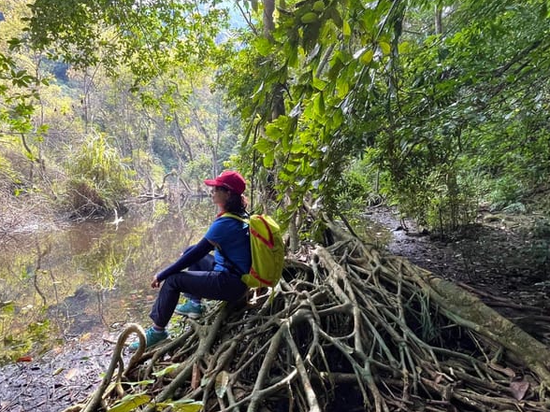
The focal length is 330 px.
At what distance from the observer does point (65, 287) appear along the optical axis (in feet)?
18.8

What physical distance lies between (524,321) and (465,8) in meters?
3.34

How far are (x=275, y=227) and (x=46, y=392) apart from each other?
264 cm

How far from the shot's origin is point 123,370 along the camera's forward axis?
223 centimetres

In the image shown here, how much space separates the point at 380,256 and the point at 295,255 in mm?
1030

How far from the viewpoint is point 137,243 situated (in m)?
9.16

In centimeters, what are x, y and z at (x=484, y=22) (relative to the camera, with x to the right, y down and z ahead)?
(208, -184, 351)

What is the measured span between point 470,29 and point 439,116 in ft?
3.59

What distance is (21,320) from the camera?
441 centimetres

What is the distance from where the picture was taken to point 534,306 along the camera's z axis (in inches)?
133

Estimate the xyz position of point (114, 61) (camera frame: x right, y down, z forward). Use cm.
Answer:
(-266, -238, 518)

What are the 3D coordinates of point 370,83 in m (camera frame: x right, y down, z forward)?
(0.43, -0.56, 1.55)

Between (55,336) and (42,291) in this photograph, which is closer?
(55,336)

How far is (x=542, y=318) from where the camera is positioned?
3.12 metres

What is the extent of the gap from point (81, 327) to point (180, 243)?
189 inches

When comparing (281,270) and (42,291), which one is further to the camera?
(42,291)

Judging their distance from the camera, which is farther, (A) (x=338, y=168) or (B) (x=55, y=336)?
(B) (x=55, y=336)

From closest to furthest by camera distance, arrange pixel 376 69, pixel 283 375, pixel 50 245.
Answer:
1. pixel 376 69
2. pixel 283 375
3. pixel 50 245

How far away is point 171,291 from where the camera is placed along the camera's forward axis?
3.03 metres

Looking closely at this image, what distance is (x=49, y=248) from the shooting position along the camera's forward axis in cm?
864

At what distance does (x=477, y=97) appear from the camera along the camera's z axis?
334 cm

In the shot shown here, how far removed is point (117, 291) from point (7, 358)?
2.06 metres

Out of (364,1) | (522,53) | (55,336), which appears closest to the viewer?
(364,1)
